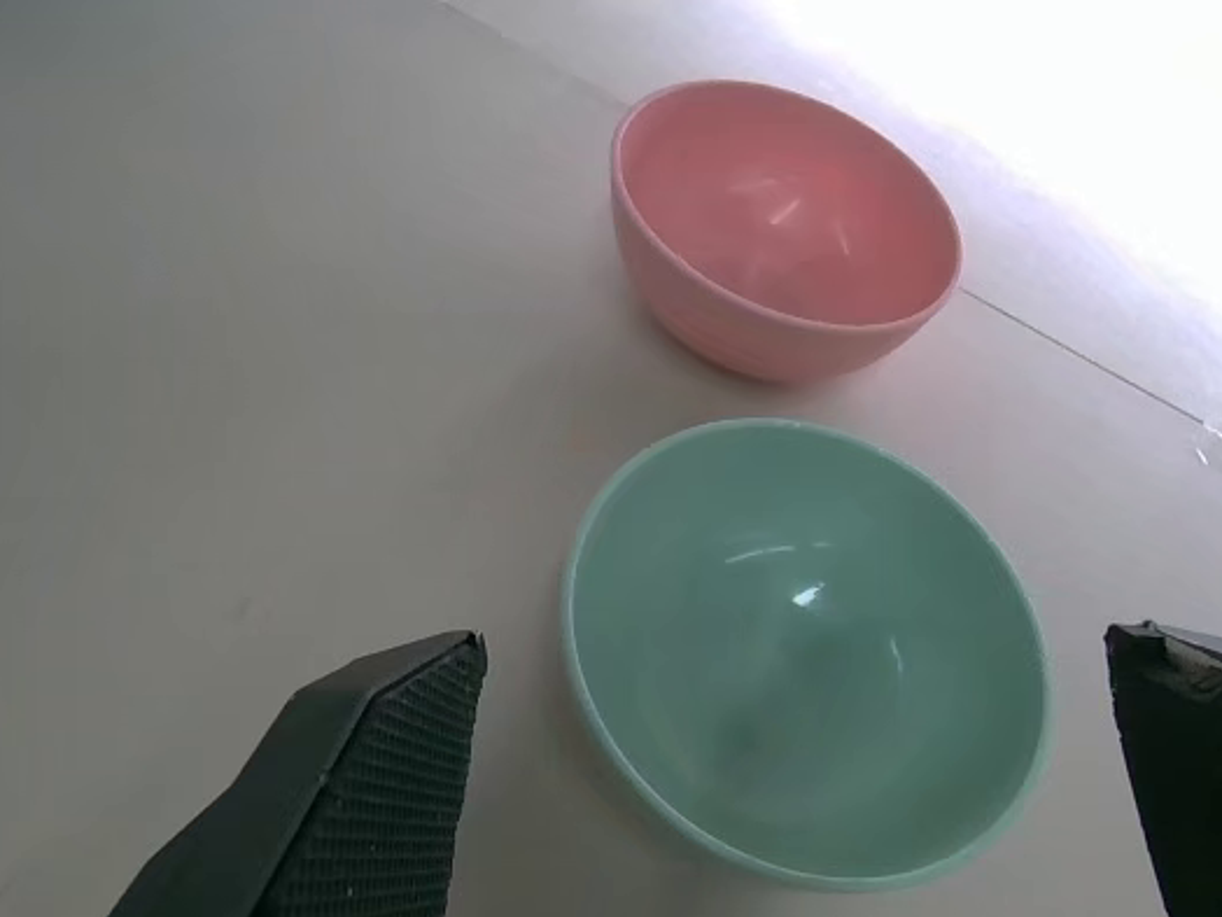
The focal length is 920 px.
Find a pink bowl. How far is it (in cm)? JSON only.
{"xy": [784, 225], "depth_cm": 36.5}
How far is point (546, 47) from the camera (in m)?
0.408
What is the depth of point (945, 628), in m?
0.259
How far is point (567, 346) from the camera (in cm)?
31.5
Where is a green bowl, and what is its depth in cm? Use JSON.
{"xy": [801, 652], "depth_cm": 26.2}
